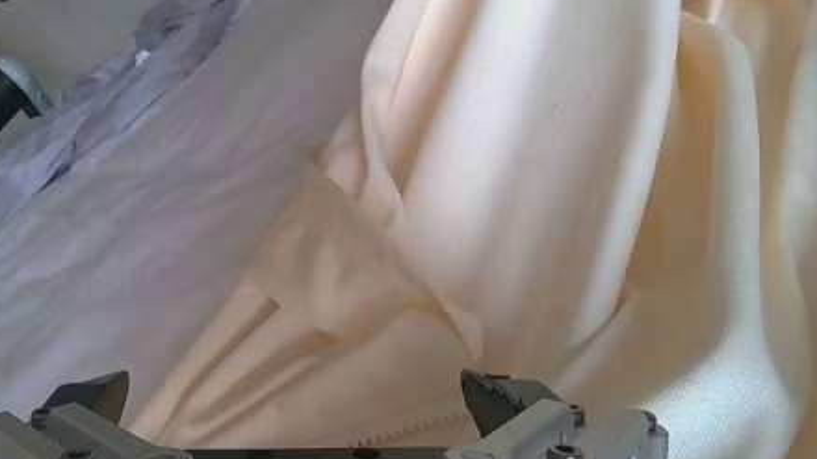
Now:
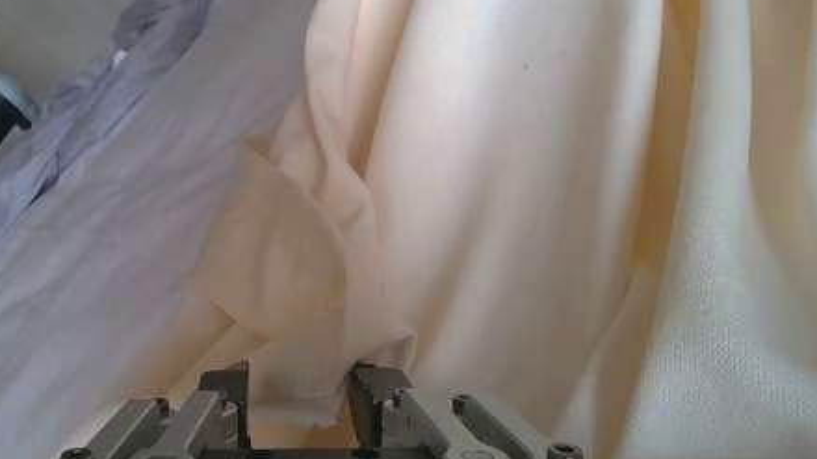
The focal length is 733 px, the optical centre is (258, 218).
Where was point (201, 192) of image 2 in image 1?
[232, 194]
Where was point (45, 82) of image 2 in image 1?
[51, 70]
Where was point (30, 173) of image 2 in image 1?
[45, 159]
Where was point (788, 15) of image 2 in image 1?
[770, 98]
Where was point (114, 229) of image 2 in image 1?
[141, 221]
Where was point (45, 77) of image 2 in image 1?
[47, 63]
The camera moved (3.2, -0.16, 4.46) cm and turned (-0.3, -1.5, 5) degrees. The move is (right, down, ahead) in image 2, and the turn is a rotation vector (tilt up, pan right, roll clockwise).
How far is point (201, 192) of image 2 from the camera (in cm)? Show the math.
Match in image 1: (232, 194)
Lens distortion: small
Without the rotation = (232, 194) rotated by (0.3, 1.5, -5) degrees = (249, 192)
Disparity in x = 249 - 201 = 48 px
Pixels from centre = 249 - 258 = -9 px
Depth = (focal length × move right - pixels from centre × move ahead) / disparity = (733 × 3.2 - (-9) × 4.46) / 48 = (2345.6 - (-40.14)) / 48 = 2385.74 / 48 = 49.7 cm
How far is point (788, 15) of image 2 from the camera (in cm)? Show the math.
Match in image 1: (770, 98)
Lens distortion: small
Without the rotation = (770, 98) rotated by (0.3, 1.5, -5) degrees = (787, 46)
Disparity in y = 46 - 15 = 31 px
Pixels from centre = 46 - 218 = -172 px
Depth = (focal length × move down - pixels from centre × move ahead) / disparity = (733 × (-0.16) - (-172) × 4.46) / 31 = (-117.28 - (-767.12)) / 31 = 649.84 / 31 = 21.0 cm
